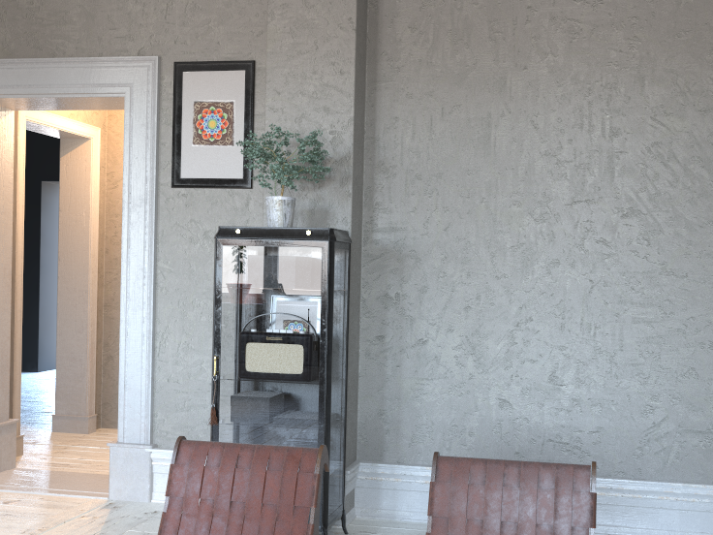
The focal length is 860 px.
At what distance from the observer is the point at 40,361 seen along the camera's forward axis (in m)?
10.4

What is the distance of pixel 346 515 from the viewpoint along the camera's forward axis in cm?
430

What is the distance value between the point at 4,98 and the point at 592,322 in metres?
3.47

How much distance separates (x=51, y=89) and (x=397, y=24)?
1963 millimetres

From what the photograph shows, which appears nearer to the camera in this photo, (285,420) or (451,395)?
(285,420)

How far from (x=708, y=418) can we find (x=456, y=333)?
1298 millimetres

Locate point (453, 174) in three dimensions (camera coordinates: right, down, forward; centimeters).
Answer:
(50, -47, 435)

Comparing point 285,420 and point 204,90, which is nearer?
point 285,420

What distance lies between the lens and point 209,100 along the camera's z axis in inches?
185

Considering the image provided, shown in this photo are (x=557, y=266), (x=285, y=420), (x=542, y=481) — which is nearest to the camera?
(x=542, y=481)

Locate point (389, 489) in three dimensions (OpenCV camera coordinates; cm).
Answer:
(17, 115, 440)

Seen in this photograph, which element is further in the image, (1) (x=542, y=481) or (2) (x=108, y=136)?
(2) (x=108, y=136)

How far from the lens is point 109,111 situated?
688 centimetres

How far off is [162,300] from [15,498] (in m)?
1.32

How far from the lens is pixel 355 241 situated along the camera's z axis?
4.35 metres

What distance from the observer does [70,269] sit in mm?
6671

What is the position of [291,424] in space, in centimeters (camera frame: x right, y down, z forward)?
(-29, 71, 391)

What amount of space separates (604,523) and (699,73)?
88.6 inches

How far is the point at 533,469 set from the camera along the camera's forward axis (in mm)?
2561

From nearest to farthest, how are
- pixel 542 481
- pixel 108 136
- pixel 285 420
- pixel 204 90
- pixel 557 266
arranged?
1. pixel 542 481
2. pixel 285 420
3. pixel 557 266
4. pixel 204 90
5. pixel 108 136

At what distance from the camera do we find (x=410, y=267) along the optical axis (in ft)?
14.4

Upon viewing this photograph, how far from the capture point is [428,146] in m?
4.38

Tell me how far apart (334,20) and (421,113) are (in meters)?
0.63
